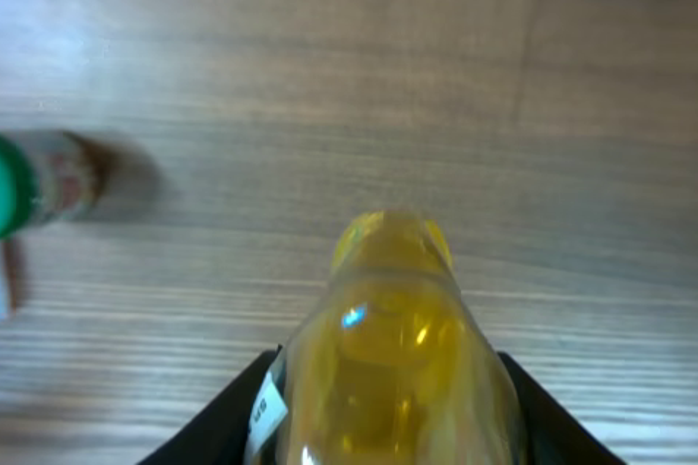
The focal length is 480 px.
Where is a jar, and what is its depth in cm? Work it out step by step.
Position in the image: (8, 180)
Endpoints: (8, 132), (10, 235)
Size in pixels = √((10 − 8)² + (235 − 132)²) = 103 px
True size ≈ 6.1 cm
Distance from the camera = focal length × true size / size in pixels = 480 × 6.1 / 103 = 28.4 cm
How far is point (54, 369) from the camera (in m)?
0.370
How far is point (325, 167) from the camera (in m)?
0.347
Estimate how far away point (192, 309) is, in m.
0.363
